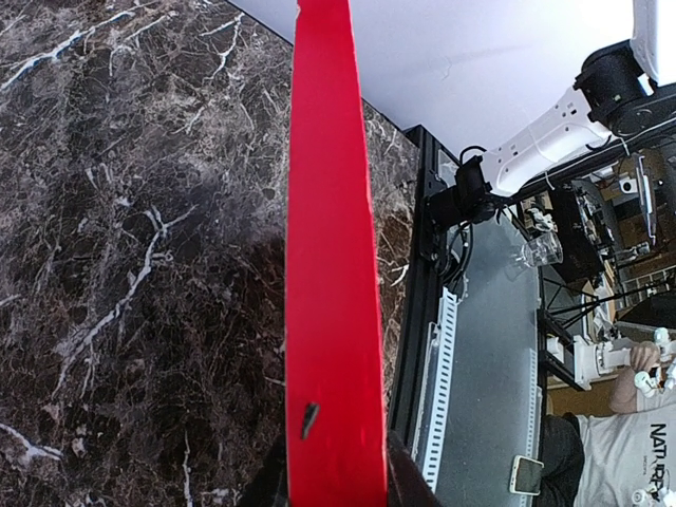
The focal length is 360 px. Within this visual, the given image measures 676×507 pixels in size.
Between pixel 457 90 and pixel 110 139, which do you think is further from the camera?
pixel 457 90

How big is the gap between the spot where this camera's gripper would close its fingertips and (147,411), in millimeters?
247

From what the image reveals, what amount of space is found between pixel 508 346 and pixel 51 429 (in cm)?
76.2

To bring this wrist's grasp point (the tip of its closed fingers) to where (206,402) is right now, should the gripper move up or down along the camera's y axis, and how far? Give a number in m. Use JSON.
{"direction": "down", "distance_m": 0.081}

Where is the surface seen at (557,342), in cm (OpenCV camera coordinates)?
(62.3, 23.9, 83.5)

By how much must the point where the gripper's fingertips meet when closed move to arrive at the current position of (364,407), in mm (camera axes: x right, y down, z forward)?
(5, -23, -23)

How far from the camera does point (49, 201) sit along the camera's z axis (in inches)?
10.13

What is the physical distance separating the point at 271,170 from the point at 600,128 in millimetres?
395

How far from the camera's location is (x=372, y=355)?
2.90 inches

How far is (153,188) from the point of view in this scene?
32.9cm

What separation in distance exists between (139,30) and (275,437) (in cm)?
50.8

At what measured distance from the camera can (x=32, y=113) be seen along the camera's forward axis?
0.258m

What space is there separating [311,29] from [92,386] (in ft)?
0.976

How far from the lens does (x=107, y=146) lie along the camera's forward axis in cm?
30.6

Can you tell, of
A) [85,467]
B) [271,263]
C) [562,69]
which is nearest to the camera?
[85,467]

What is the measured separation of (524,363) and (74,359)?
81.5cm

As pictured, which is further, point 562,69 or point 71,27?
point 562,69

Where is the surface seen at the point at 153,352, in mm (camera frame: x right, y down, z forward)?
(-154, 85, 286)

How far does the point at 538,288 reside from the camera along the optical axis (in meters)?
0.871

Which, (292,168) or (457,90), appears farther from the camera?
(457,90)

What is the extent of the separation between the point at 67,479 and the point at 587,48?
939 millimetres

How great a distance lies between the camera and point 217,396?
1.016ft

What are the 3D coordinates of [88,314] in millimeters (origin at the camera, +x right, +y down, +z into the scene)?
(-204, 50, 258)

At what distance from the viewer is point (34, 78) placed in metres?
0.262

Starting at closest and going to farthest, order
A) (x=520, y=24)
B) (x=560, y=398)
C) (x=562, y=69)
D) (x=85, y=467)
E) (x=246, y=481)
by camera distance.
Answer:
(x=85, y=467)
(x=246, y=481)
(x=520, y=24)
(x=562, y=69)
(x=560, y=398)

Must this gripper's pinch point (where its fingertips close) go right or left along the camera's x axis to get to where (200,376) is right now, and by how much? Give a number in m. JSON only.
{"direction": "left", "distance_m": 0.120}

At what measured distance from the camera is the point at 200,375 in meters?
0.306
